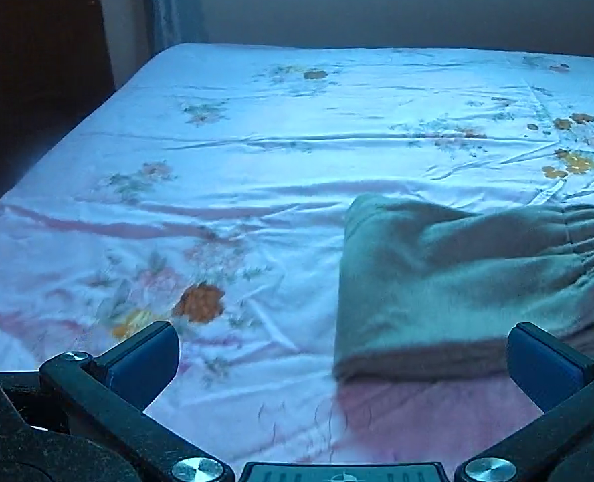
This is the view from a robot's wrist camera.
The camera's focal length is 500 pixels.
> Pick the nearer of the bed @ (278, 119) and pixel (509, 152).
pixel (509, 152)
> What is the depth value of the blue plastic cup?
not in view
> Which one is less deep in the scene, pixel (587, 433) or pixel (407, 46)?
pixel (587, 433)
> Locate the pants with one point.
(479, 286)
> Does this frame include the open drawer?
no
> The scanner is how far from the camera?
scanner not visible
